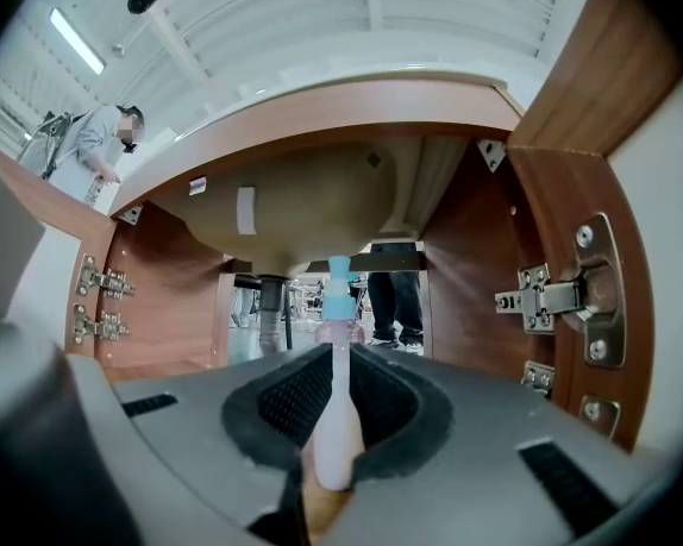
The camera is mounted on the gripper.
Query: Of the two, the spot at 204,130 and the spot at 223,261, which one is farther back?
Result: the spot at 223,261
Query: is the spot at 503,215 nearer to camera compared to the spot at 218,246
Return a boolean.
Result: true
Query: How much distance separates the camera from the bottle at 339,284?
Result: approx. 14.8 cm
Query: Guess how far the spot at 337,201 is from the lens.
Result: approx. 19.9 cm
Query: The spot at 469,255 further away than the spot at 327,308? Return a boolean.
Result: true
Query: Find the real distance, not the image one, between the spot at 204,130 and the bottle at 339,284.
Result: approx. 21.0 cm
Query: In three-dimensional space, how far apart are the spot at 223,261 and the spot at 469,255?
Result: approx. 60.0 cm
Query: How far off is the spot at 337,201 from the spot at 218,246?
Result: approx. 22.6 cm
